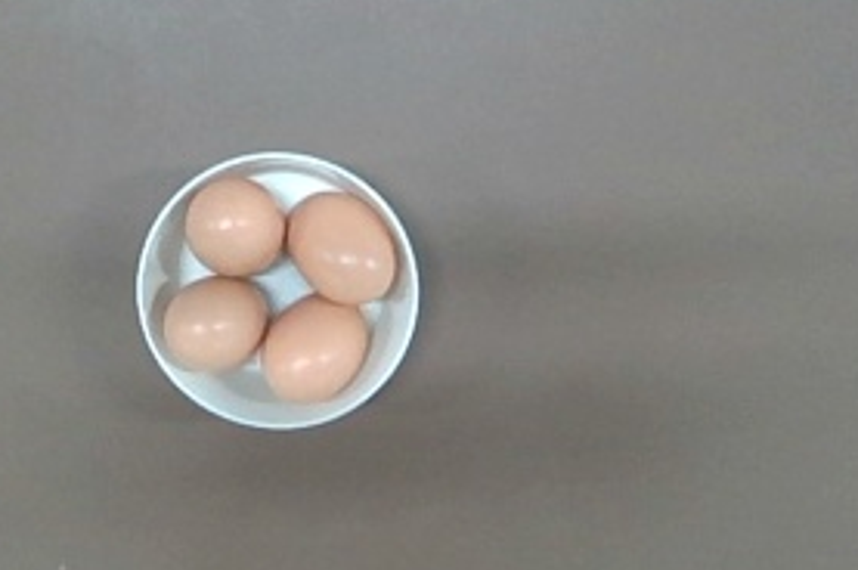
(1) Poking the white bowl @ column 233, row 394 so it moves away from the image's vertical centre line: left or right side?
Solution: Right.
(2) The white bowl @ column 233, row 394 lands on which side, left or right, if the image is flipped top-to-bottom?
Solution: Left.
